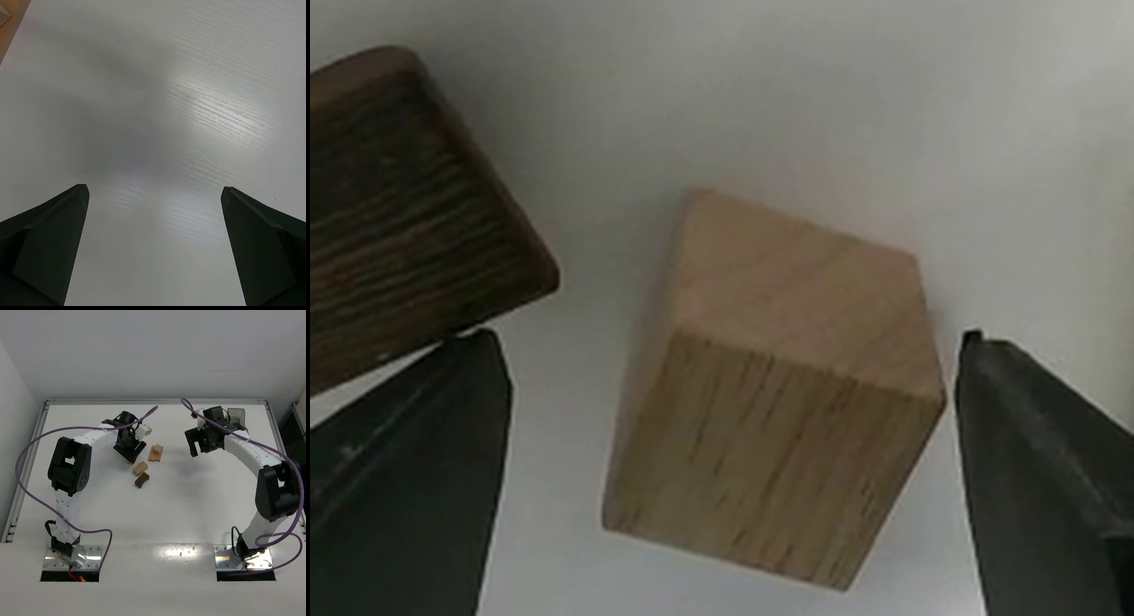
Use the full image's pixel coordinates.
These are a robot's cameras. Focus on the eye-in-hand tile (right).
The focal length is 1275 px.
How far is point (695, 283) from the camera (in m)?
0.132
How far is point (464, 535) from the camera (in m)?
0.131
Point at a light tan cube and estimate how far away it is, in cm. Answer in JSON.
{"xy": [772, 387], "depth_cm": 12.7}
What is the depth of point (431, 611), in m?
0.118
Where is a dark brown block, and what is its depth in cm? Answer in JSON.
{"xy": [350, 225], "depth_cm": 13.4}
